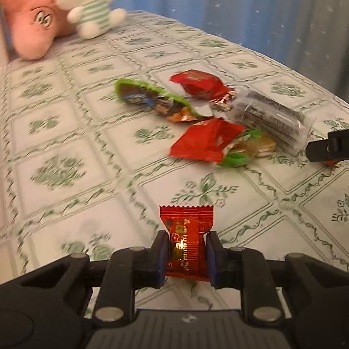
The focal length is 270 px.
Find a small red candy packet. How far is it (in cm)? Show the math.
Location: (187, 241)
Opposite edges: (186, 206), (186, 279)
Apparent size = 279 − 206 = 73 px
Real size ≈ 4.0 cm
Depth = focal length × real size / apparent size = 270 × 4.0 / 73 = 14.8 cm
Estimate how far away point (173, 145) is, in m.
0.235
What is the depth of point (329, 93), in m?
0.346
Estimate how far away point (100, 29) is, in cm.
45.9
